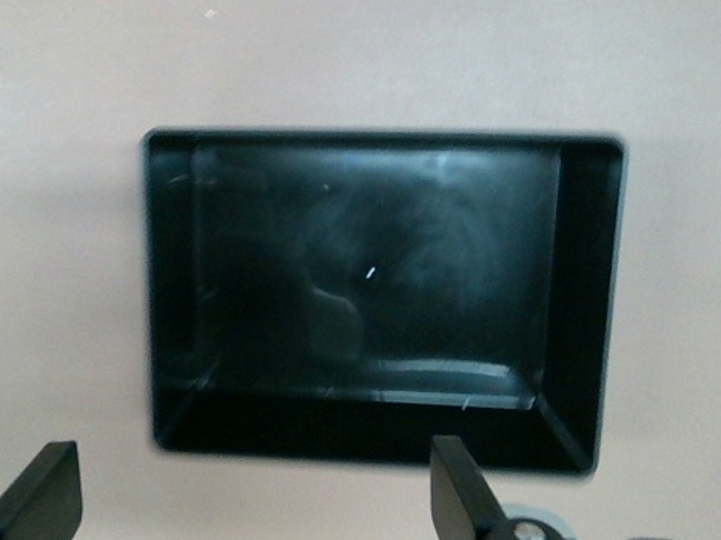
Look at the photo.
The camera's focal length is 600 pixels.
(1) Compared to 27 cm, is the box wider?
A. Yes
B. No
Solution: A
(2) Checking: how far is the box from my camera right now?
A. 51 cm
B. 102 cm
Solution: A
